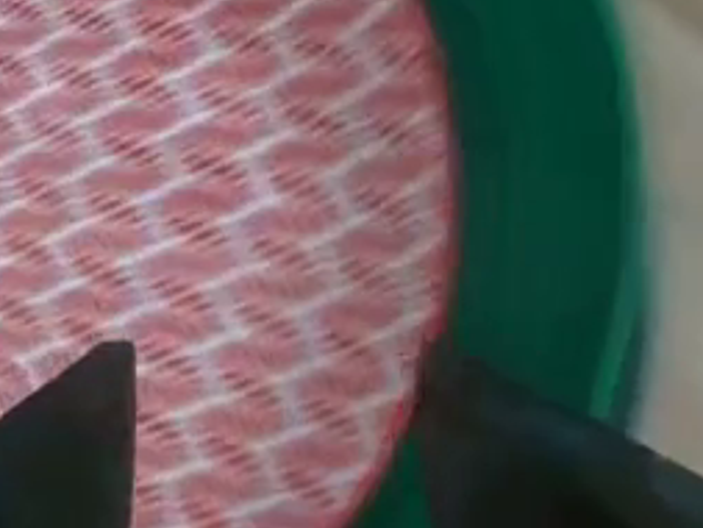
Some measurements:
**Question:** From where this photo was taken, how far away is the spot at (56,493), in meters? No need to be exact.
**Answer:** 0.07 meters

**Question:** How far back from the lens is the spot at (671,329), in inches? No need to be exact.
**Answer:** 8 inches

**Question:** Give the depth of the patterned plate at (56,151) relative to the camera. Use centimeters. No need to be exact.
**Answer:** 22 centimeters

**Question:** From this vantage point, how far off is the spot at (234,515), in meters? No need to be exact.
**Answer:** 0.19 meters

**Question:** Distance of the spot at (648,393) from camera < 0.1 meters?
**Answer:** No

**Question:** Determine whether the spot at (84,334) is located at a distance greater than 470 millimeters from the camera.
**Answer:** No

